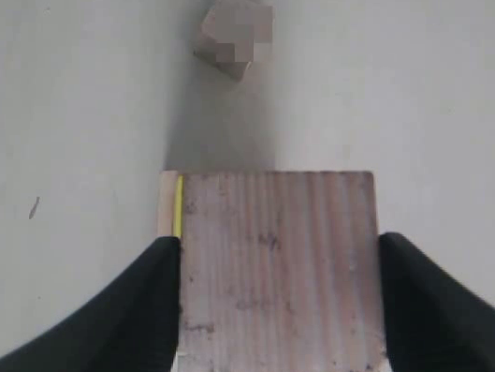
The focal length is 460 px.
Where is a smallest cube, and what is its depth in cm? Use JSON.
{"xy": [234, 37], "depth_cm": 30.3}
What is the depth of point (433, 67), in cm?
38.1
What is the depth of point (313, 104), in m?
0.350
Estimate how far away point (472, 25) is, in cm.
39.9
